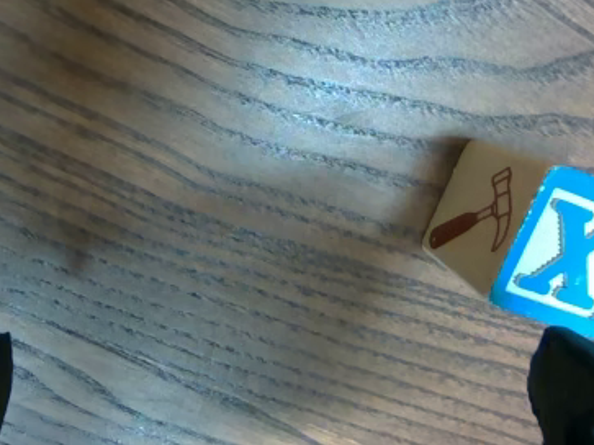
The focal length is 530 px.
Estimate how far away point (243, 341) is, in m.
0.134
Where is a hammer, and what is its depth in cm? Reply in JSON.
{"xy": [450, 229], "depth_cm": 12.5}
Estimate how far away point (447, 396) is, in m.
0.146
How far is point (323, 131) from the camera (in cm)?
12.6
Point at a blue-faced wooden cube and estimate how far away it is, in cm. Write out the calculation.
Position in the image: (540, 231)
Endpoints: (512, 309), (569, 167)
Apparent size = √((569 - 512)² + (309 - 167)²) = 153 px
Real size ≈ 3.1 cm
Distance = focal length · real size / apparent size = 530 · 3.1 / 153 = 10.7 cm
